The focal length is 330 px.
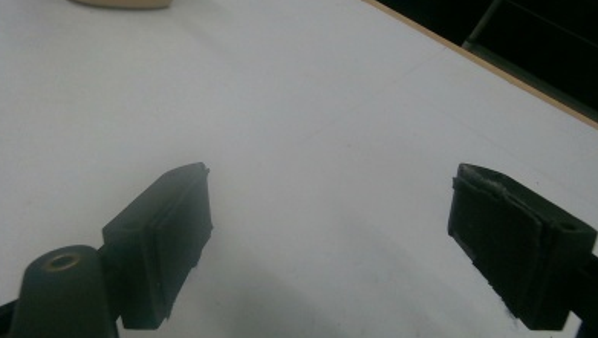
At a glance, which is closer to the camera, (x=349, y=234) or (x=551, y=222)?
(x=551, y=222)

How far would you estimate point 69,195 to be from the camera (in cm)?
13.0

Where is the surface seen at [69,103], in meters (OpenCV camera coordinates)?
(-0.112, -0.032, 0.164)

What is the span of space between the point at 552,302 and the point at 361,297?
0.076 meters

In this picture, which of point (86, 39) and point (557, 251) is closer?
point (557, 251)

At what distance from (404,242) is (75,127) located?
16.3cm

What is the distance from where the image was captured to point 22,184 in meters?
0.128

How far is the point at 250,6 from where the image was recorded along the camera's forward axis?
0.304 meters

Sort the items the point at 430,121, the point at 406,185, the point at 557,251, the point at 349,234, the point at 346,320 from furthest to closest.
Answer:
1. the point at 430,121
2. the point at 406,185
3. the point at 349,234
4. the point at 346,320
5. the point at 557,251

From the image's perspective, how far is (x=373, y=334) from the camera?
0.407 ft

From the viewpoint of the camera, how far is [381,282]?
14.1cm

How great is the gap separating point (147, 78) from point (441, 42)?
0.343 m

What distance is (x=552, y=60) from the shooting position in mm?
1337

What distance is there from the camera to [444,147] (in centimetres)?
22.9

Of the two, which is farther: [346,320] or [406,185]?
[406,185]

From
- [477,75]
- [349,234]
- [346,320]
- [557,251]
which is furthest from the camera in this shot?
[477,75]

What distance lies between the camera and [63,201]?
0.418 ft

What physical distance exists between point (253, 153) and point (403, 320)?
0.340ft

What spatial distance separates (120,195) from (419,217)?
0.467 ft

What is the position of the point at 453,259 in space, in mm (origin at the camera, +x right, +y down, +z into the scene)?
(76, 44, 161)

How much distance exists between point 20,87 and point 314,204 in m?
0.153

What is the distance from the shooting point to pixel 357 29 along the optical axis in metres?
0.340

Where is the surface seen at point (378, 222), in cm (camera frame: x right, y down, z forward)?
(3.9, 2.7, 16.4)
